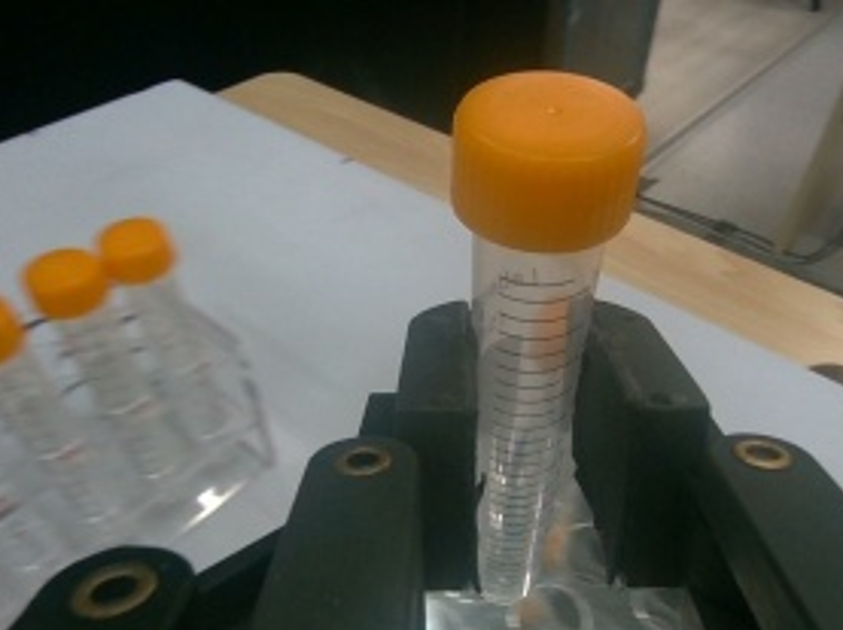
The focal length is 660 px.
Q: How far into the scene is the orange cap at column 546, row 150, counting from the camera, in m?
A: 0.059 metres
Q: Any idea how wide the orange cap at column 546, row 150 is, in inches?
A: 0.7 inches
